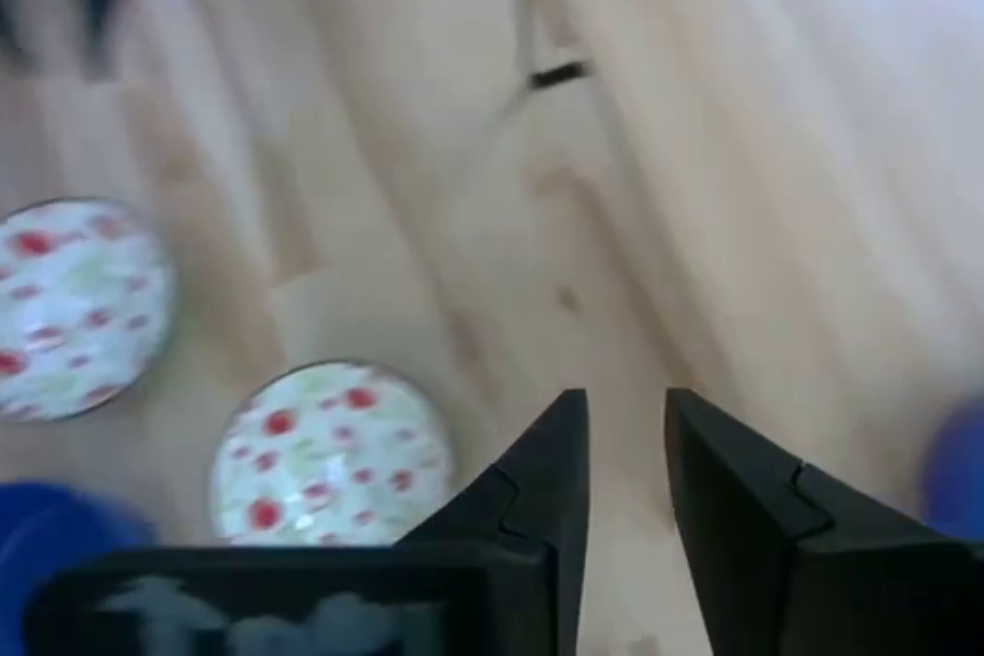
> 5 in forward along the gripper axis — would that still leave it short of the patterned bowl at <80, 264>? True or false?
True
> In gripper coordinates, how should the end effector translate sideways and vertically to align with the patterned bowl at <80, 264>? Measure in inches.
You'd move 12.0 in left and 1.4 in down.
